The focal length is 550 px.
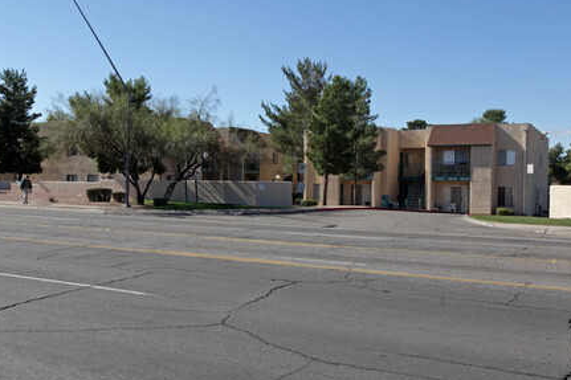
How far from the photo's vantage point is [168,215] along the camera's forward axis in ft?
92.4

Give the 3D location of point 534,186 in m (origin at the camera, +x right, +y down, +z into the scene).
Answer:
(20.07, -0.36, 46.28)

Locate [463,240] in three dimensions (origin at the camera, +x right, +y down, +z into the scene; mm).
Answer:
(5441, 1541, 17502)

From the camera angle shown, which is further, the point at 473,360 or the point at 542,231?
the point at 542,231

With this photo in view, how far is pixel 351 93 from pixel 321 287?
39.1 meters

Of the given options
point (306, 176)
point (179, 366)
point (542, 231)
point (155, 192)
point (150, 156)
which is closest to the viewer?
point (179, 366)

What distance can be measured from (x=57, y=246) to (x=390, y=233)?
11004mm

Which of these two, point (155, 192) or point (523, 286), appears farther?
point (155, 192)

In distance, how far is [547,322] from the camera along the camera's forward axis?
7.19 metres

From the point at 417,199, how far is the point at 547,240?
3138 centimetres

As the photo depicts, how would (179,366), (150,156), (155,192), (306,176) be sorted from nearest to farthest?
(179,366) < (150,156) < (155,192) < (306,176)

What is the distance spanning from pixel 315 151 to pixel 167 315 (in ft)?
122

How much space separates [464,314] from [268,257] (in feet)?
18.0

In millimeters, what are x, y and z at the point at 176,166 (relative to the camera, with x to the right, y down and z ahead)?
(-6653, -1460, 33290)

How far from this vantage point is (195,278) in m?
9.54

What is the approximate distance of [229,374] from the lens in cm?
518

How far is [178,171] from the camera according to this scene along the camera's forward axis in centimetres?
3352

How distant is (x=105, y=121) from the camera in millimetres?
29762

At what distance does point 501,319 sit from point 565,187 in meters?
25.6

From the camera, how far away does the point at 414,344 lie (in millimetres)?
6151

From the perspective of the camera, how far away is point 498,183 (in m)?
44.9

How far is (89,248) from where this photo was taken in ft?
43.1

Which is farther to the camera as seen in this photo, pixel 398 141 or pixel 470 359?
pixel 398 141
